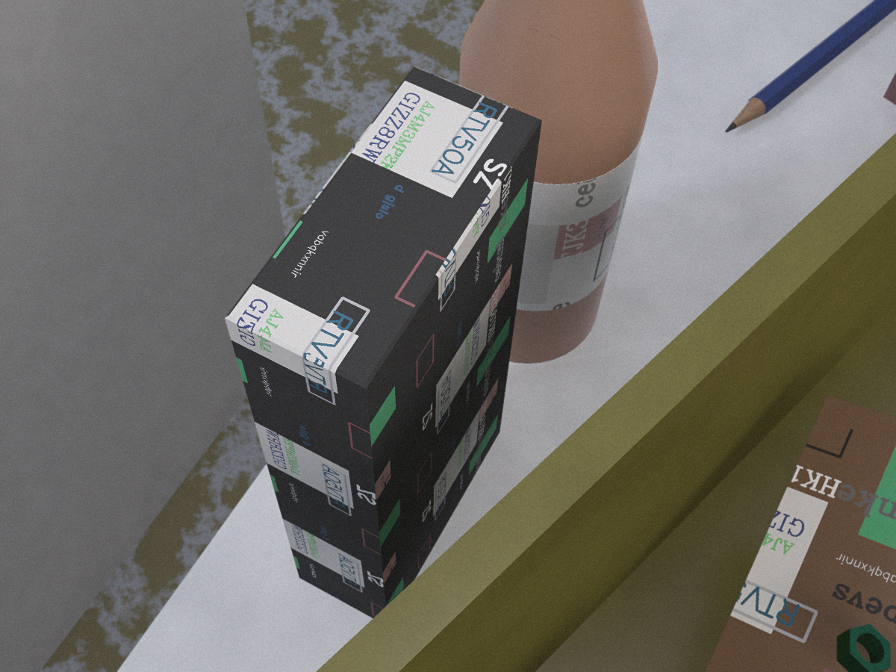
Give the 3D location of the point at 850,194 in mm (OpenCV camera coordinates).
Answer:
(100, -35, 289)

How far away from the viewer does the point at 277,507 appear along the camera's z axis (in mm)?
425

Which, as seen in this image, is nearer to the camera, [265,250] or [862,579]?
[862,579]

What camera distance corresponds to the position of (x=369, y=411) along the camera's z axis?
259 millimetres

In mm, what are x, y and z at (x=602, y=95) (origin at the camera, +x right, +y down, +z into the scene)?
(44, -68, 331)

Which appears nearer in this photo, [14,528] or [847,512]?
[847,512]

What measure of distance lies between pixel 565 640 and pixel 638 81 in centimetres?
18.9

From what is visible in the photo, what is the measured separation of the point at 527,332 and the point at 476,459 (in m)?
0.05

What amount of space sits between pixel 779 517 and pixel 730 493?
7.0 centimetres

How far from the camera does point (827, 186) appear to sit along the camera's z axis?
50.4cm

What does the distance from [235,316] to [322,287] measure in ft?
0.07

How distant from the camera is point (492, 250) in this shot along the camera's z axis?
299mm

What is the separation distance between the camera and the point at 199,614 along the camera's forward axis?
405 mm

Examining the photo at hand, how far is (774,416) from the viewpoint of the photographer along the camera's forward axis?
417 mm

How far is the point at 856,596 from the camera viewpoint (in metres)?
0.34

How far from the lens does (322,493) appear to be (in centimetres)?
32.1

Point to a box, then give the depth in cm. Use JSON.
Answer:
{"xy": [390, 335], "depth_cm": 25.4}

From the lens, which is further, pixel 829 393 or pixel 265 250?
pixel 265 250
